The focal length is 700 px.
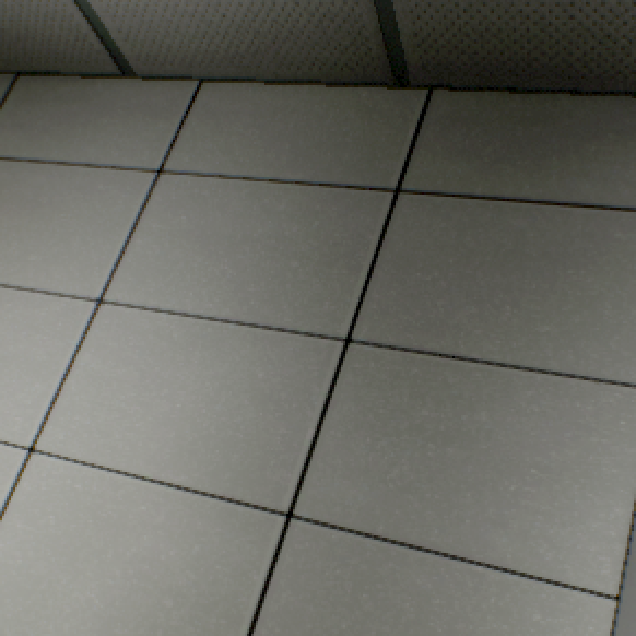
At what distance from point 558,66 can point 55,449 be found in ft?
5.68

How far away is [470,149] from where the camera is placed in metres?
2.06

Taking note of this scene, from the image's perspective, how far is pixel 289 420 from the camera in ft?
5.89

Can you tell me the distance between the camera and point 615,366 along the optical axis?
161 cm

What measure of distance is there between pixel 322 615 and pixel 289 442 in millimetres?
441

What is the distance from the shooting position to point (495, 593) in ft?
4.69

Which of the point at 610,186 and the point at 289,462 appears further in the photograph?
the point at 610,186

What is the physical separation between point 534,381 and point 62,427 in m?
1.30

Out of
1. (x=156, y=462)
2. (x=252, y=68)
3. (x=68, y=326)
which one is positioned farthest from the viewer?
(x=252, y=68)

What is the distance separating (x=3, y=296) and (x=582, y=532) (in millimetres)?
1880

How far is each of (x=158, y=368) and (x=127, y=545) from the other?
502mm

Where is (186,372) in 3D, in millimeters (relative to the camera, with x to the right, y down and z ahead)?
(-359, 165, 1967)

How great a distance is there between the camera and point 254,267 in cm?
208

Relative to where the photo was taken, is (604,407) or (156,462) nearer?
(604,407)

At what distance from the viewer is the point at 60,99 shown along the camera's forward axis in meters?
2.74

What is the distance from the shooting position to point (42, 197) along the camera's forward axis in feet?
8.21

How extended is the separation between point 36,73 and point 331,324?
1686 millimetres

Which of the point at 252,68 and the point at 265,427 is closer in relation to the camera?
the point at 265,427

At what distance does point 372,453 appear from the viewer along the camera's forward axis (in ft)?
5.51

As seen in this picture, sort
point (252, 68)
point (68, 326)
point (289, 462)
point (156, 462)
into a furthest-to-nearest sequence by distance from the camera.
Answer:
1. point (252, 68)
2. point (68, 326)
3. point (156, 462)
4. point (289, 462)

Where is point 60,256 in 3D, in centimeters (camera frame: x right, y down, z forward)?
(-81, -17, 234)

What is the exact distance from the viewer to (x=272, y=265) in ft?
6.78

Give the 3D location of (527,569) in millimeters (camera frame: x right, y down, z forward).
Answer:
(459, 551, 1434)
